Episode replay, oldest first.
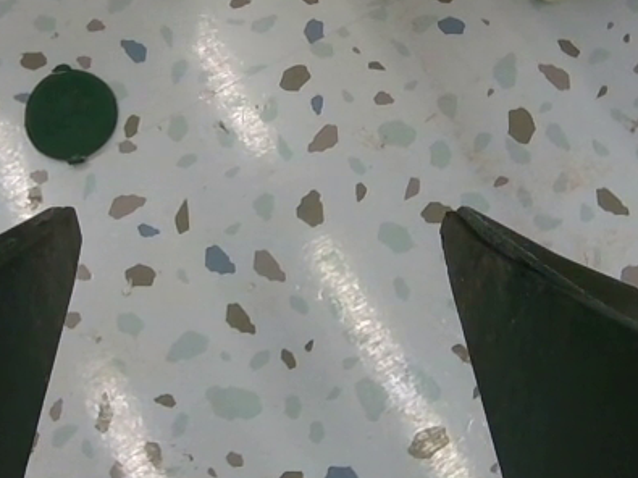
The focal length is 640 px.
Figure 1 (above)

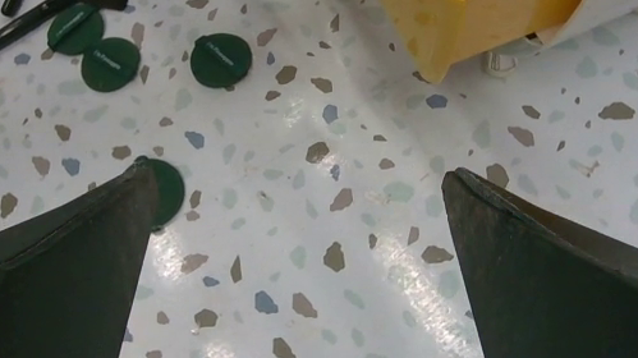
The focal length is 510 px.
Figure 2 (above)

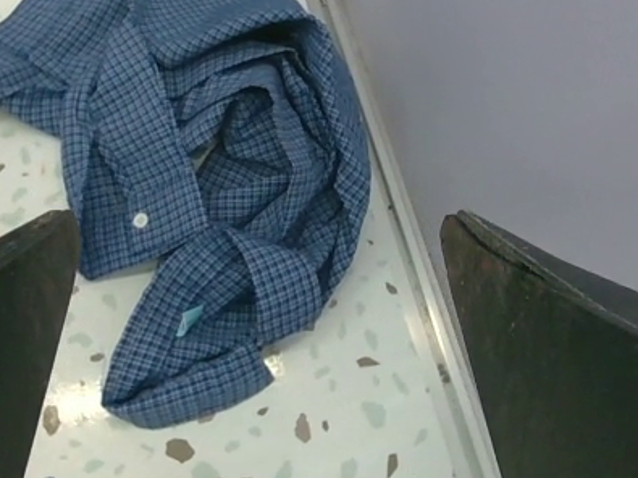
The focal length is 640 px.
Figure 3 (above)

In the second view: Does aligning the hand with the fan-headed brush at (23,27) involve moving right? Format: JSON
{"estimate": false}

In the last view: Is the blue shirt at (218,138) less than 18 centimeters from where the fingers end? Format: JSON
{"estimate": false}

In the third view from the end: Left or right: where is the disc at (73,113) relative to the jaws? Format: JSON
{"estimate": "left"}

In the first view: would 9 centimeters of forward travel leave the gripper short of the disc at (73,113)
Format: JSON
{"estimate": true}

